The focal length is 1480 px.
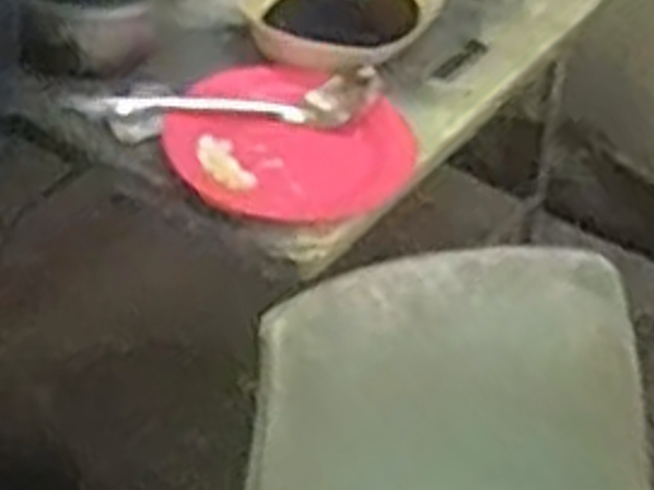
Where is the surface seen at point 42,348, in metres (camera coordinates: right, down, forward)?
(-0.414, 0.151, 2.125)

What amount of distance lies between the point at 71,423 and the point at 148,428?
12.4cm

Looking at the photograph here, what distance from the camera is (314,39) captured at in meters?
1.610

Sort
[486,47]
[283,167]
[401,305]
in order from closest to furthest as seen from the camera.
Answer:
[401,305], [283,167], [486,47]

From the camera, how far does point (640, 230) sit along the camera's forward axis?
98.84 inches

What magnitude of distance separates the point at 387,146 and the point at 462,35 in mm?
246

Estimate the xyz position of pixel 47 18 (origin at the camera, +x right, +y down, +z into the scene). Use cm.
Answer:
(-27.0, -21.9, 141.5)

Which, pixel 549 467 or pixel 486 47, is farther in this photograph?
pixel 486 47

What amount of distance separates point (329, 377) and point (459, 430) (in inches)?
5.93

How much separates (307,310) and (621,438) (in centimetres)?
35.4

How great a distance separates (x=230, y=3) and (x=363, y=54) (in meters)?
0.156

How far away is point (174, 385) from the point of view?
2014mm

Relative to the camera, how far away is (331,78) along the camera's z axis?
1.540 m

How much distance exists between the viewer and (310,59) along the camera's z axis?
1598mm

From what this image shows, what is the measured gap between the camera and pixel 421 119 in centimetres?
154.5

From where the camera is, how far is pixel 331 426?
1343 mm

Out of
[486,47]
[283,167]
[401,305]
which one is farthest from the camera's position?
[486,47]

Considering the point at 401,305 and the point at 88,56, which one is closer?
the point at 401,305

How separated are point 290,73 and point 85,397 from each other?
66.9 cm

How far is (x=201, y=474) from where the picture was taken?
1811mm

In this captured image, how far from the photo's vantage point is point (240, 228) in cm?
139.2

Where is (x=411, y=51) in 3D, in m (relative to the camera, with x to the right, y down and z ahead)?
(0.090, -0.207, 1.592)

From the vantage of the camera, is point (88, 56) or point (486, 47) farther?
point (486, 47)
